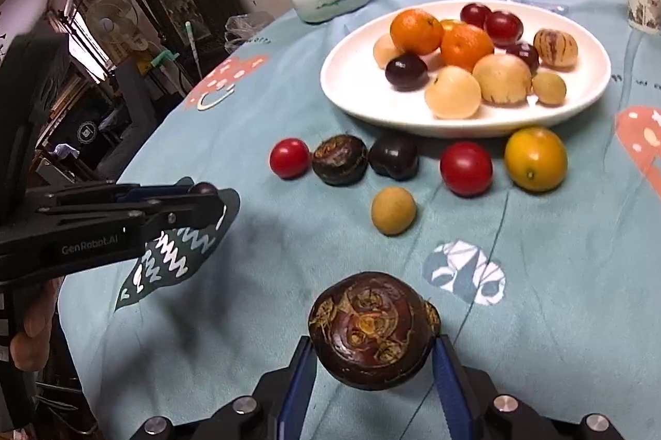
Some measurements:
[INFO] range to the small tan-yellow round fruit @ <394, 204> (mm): 171
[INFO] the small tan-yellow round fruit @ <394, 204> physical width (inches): 1
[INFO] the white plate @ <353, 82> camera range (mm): 257
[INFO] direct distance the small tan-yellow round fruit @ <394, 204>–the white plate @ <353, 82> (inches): 6
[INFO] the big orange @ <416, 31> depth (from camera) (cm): 21
